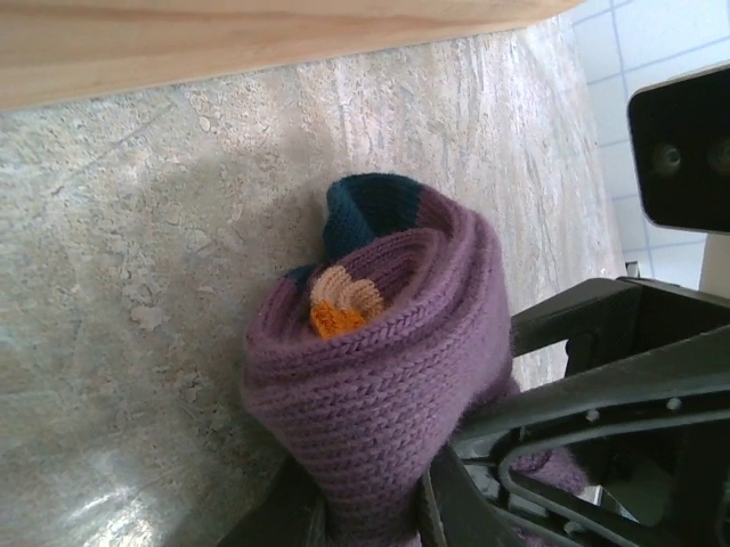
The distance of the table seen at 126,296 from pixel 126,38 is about 42 millimetres.
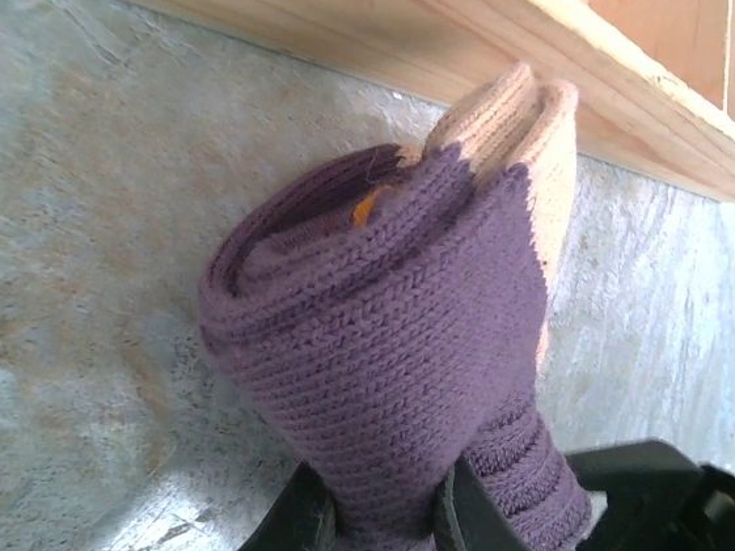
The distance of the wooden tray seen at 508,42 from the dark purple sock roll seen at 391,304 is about 66 millimetres.
